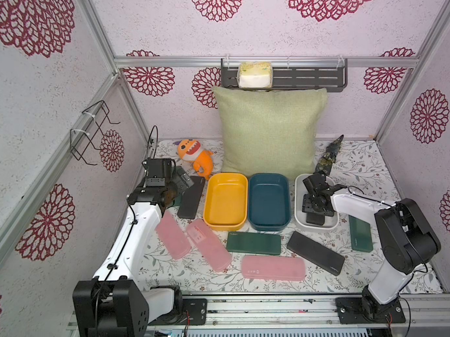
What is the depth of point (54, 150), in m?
0.688
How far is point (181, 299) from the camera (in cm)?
70.3
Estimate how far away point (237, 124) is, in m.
0.925
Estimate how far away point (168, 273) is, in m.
0.830
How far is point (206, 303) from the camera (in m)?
0.775
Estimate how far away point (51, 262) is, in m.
0.680
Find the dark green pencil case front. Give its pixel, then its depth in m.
(264, 243), 0.892 m
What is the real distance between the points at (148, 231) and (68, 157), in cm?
39.1
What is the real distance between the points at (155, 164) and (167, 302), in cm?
35.4
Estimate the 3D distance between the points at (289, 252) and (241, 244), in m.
0.174
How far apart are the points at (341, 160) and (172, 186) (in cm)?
81.0
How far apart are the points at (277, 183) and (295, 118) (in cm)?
28.2
